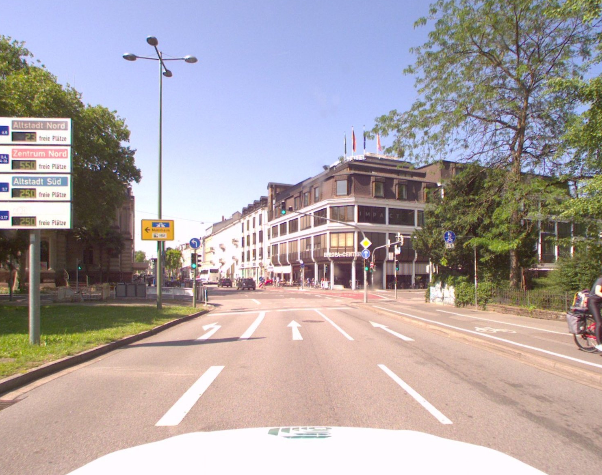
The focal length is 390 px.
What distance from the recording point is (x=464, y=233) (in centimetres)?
1914

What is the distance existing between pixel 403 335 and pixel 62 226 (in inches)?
353

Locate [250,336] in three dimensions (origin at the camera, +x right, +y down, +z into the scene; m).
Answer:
(-1.40, 2.70, 10.54)

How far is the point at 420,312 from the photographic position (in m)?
17.6

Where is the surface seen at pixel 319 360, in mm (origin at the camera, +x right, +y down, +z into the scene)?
(361, 2306, 7293)

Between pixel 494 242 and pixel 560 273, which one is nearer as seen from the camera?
pixel 560 273

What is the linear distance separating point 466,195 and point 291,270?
43509 mm

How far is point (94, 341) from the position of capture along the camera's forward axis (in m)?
9.01

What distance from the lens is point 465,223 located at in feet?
67.1

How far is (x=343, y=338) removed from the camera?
10.2 meters

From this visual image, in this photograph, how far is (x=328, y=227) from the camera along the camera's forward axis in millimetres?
50403

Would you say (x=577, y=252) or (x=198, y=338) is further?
(x=577, y=252)

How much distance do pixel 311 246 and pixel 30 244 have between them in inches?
1615

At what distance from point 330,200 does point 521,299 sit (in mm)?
35307

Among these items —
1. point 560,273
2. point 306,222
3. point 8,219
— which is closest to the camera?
point 8,219

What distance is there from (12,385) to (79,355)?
1898 mm

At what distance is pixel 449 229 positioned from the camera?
73.9ft

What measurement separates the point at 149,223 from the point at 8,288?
30599 millimetres

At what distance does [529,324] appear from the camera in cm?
1247

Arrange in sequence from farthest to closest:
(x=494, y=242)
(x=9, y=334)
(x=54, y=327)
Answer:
(x=494, y=242)
(x=54, y=327)
(x=9, y=334)

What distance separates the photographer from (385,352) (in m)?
8.21

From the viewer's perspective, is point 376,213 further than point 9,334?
Yes

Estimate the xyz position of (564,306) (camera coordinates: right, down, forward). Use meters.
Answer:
(5.45, 1.41, 8.13)
